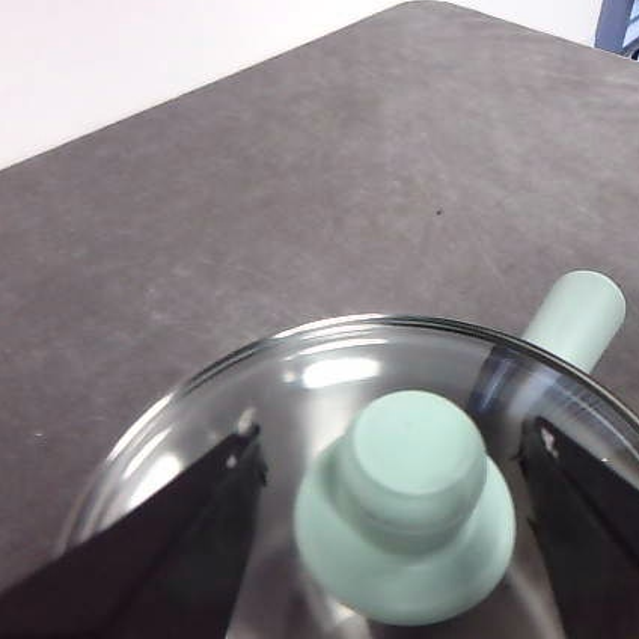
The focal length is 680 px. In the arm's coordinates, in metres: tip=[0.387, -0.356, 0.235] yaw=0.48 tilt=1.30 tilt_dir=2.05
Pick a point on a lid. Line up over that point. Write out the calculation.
Lid: at (305, 379)
Going straight down, the gripper lands at: (401, 503)
Offset right in the image ≈ -0.031 m
Offset up in the image ≈ 0.076 m
Image right, in the arm's axes = (cos(yaw), sin(yaw)) = (cos(0.48), sin(0.48)) = (0.887, 0.462)
Image up, in the arm's axes = (-sin(yaw), cos(yaw)) = (-0.462, 0.887)
Move = offset right * image right + offset up * image up = -0.031 * (0.887, 0.462) + 0.076 * (-0.462, 0.887) = (-0.063, 0.053) m
Target = tip + move = (0.387, -0.356) + (-0.063, 0.053) = (0.324, -0.303) m
Distance to move = sqrt((-0.063)^2 + 0.053^2) = 0.082 m
Lined up before the move (within 0.02 m)? 0.082 >= 0.02, so no
